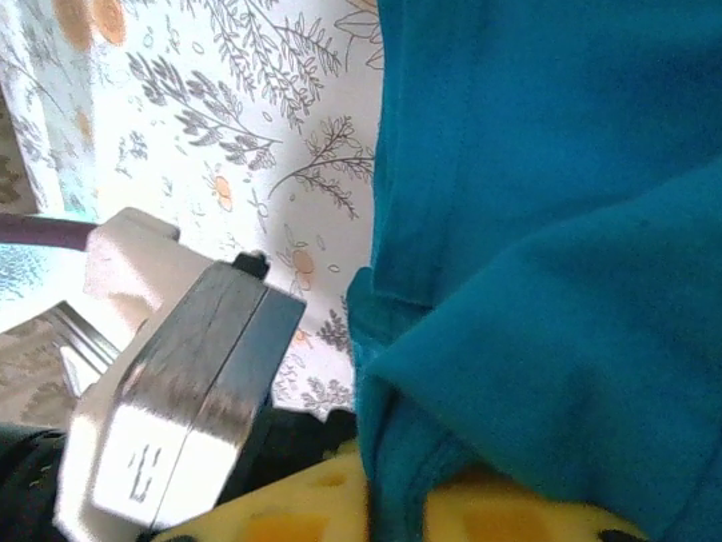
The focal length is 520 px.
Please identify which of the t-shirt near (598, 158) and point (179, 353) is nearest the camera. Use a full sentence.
Of the t-shirt near (598, 158) and point (179, 353), the lower depth value goes to point (179, 353).
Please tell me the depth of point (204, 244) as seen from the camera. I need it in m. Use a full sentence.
Seen from the camera, point (204, 244) lies at a depth of 0.288 metres.
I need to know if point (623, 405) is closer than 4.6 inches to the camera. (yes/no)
yes
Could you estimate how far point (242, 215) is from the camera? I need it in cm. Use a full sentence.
The z-distance from the camera to point (242, 215) is 25.1 centimetres.
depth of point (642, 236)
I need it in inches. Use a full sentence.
Point (642, 236) sits 3.5 inches from the camera.
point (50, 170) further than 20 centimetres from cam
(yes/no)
yes
